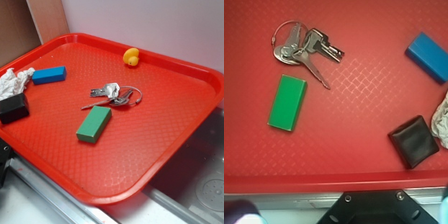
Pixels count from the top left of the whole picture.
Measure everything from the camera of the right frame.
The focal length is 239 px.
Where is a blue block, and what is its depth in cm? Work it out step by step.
Pixel: (431, 57)
Edges: (423, 69), (441, 48)
Span in the image = sqrt((441 - 423)^2 + (69 - 48)^2) = 28 px
True span ≈ 3.6 cm
Distance from the camera = focal length * true span / span in the image = 239 * 3.6 / 28 = 30.7 cm
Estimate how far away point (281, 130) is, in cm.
30.3
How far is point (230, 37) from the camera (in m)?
0.308
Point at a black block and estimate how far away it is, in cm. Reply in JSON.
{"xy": [413, 141], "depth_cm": 28.8}
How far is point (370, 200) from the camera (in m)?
0.276
